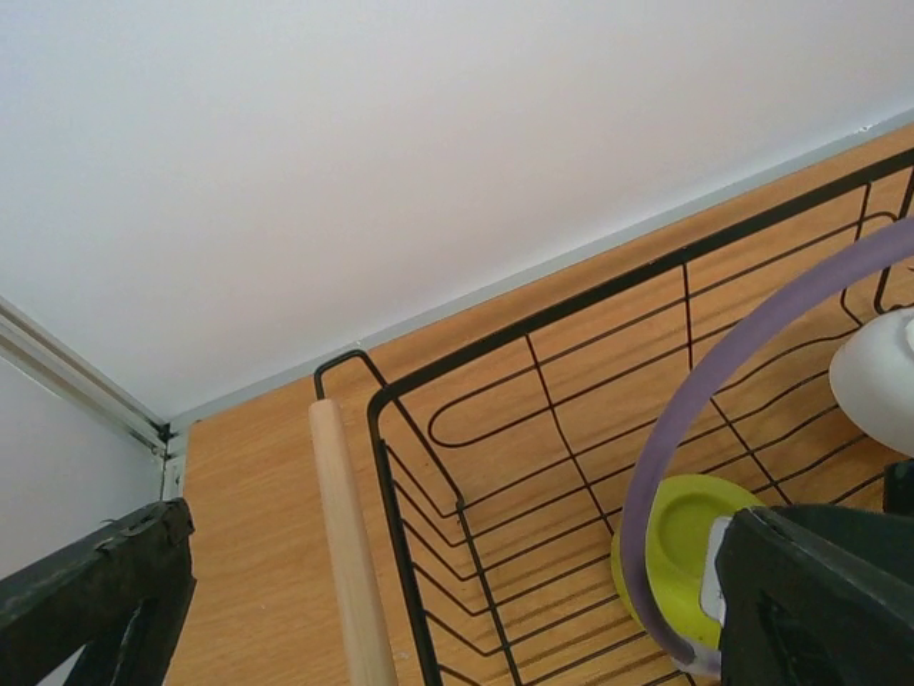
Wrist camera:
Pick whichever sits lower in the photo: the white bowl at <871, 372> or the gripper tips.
the gripper tips
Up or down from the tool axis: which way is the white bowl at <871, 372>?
down
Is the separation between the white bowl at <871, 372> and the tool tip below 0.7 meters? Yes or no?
yes
